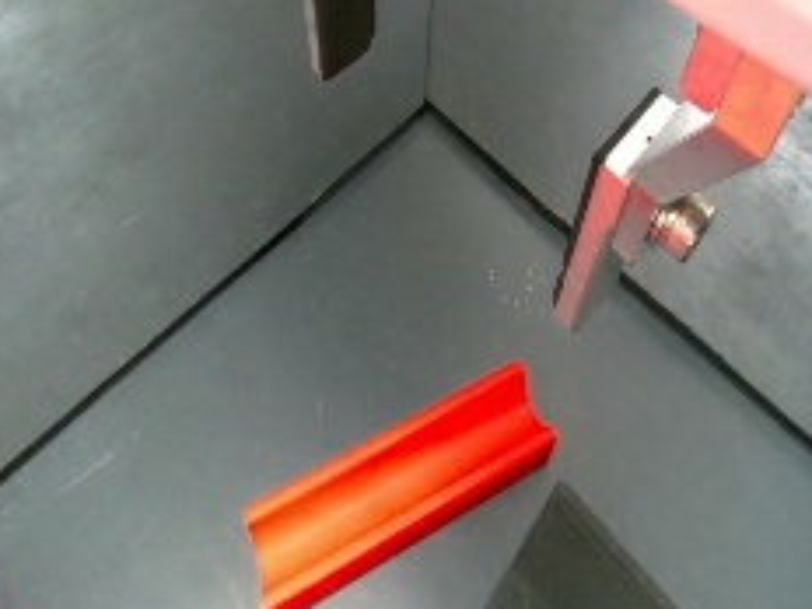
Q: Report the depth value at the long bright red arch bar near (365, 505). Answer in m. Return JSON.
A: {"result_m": 0.267}
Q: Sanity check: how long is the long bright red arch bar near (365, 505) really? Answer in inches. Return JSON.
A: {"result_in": 5.8}
